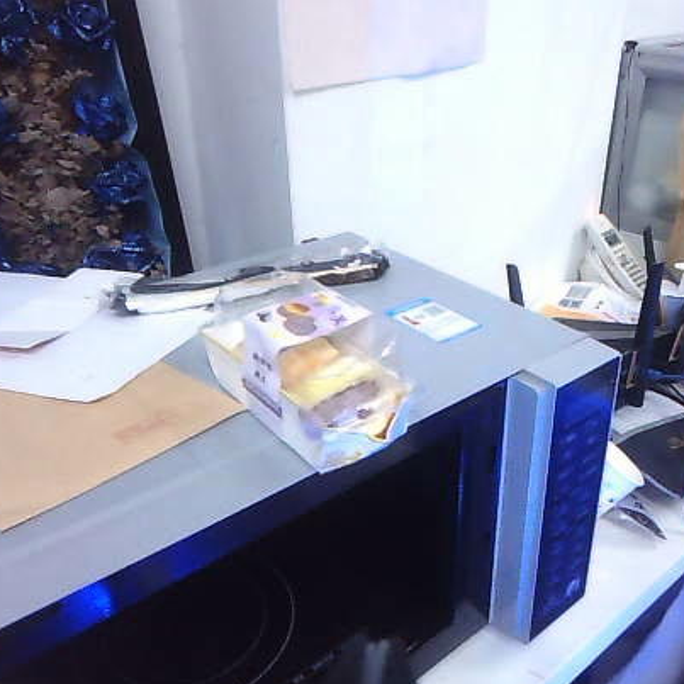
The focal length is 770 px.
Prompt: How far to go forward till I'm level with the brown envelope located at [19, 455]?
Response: About 10.3 in

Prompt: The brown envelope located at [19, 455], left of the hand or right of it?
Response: Left

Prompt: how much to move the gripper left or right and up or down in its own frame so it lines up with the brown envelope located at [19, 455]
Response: 8.7 in to the left / 6.8 in down

